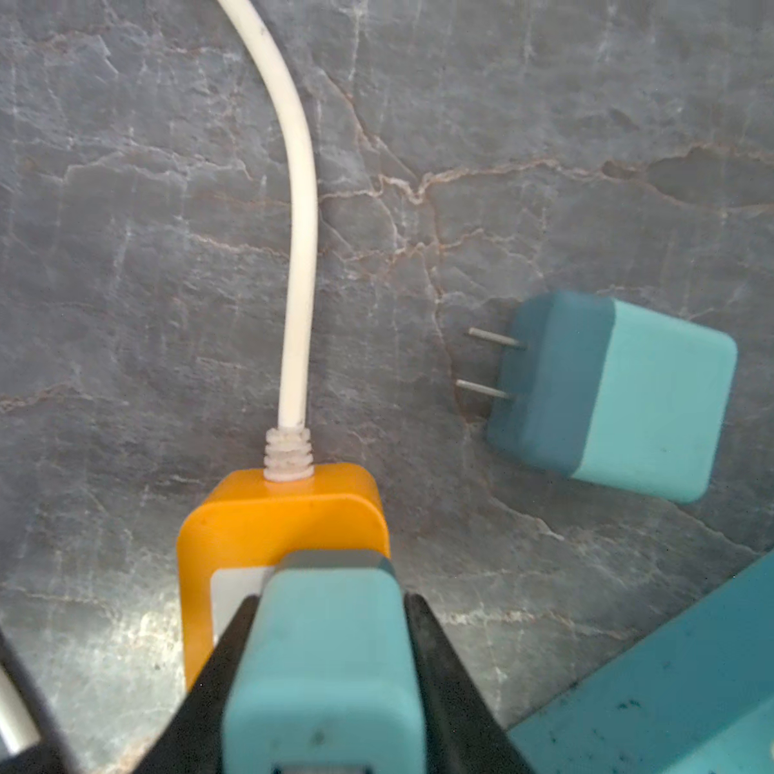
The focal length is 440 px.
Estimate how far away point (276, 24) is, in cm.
13.0
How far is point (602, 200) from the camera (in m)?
0.13
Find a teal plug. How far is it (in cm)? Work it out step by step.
Pixel: (611, 393)
Edges: (572, 477), (614, 300)
Apparent size = √((614 - 572)² + (477 - 300)²) = 182 px
Real size ≈ 4.0 cm
Distance from the camera = focal length × real size / apparent size = 440 × 4.0 / 182 = 9.7 cm
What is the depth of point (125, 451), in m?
0.13
